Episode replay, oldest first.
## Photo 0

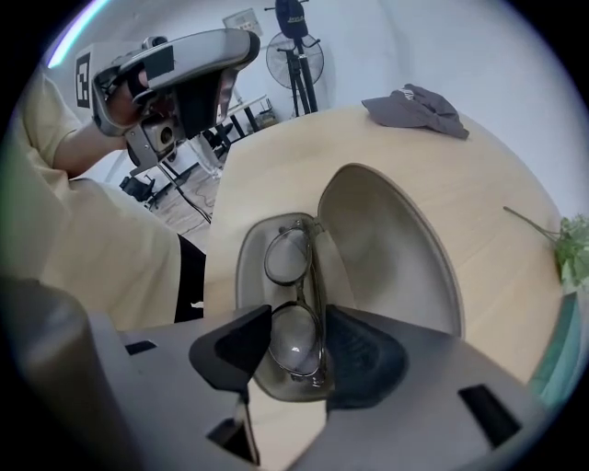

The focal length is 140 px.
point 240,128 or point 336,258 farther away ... point 240,128
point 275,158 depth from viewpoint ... 28.8 cm
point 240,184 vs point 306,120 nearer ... point 240,184
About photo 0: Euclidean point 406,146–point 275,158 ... 28.2 cm
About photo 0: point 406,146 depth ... 21.3 cm
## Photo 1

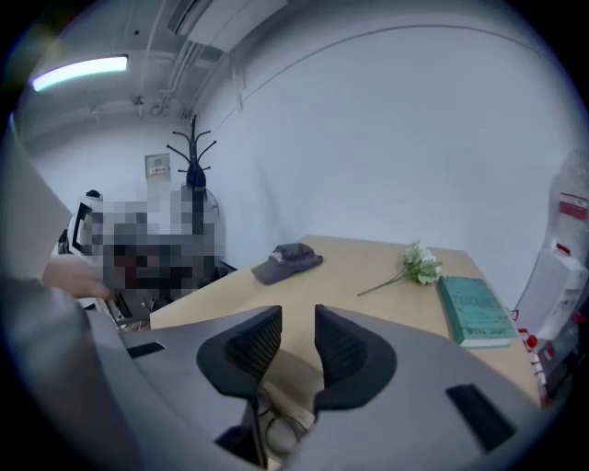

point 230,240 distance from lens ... 213.0 cm
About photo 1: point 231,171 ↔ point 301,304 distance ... 181.5 cm
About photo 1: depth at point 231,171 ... 162.0 cm
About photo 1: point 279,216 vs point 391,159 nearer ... point 391,159
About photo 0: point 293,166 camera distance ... 25.6 cm
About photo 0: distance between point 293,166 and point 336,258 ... 19.9 cm
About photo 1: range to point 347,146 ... 79.1 cm
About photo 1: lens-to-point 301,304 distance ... 39.8 cm
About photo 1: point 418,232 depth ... 68.2 cm
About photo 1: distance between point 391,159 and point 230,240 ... 224.2 cm
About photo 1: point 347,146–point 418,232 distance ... 70.1 cm
